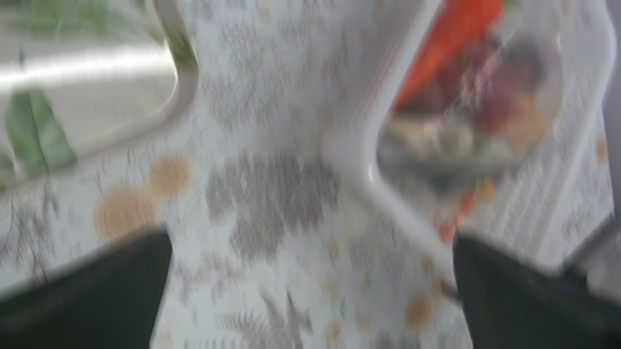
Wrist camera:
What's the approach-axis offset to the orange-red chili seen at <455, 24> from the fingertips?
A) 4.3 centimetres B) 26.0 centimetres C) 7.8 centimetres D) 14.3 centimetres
B
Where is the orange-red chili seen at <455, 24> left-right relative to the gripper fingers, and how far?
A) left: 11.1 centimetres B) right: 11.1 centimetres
B
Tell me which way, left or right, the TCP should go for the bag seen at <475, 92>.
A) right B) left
A
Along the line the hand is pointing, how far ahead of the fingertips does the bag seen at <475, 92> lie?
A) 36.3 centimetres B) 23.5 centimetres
B
